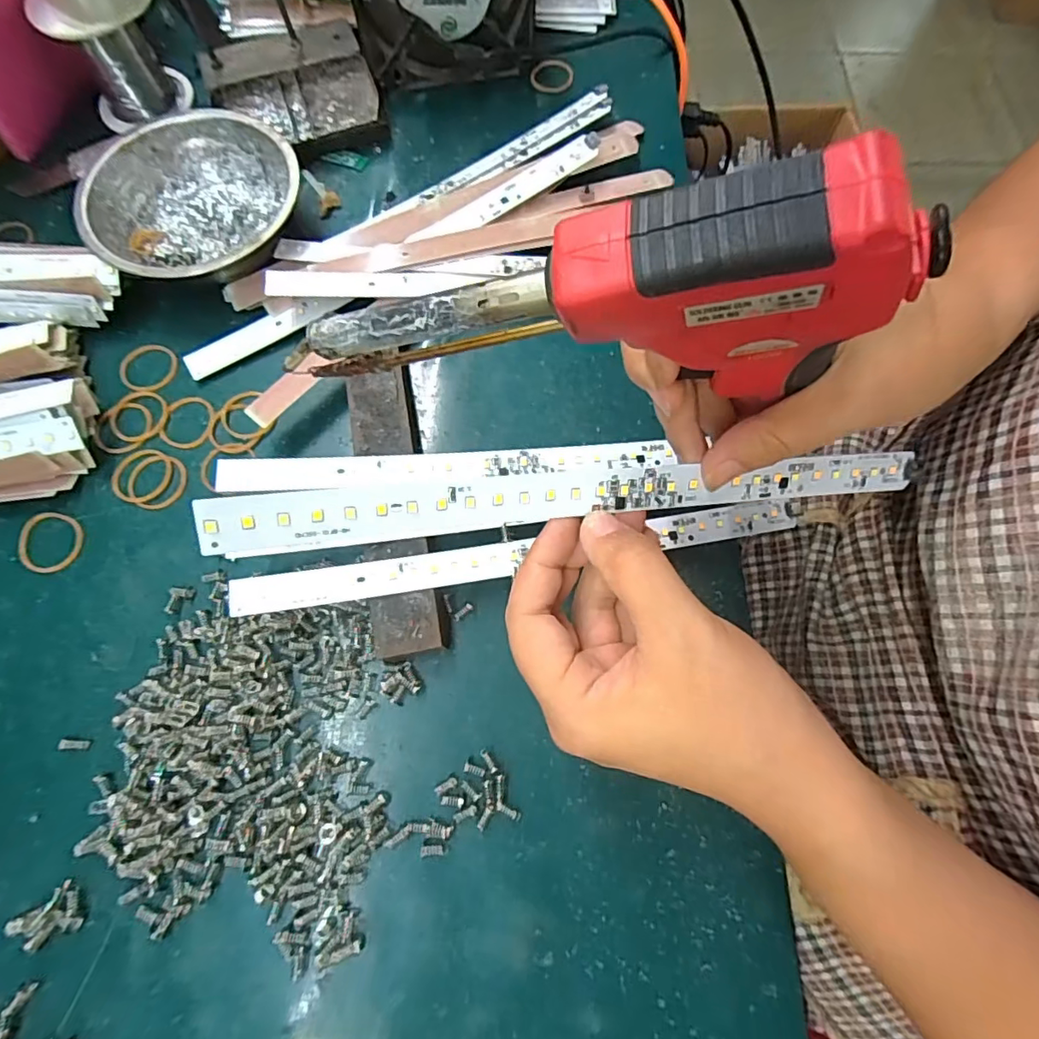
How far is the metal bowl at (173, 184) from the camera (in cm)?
34.0
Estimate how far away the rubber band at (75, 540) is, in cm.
29.0
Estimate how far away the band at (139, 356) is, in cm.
32.7
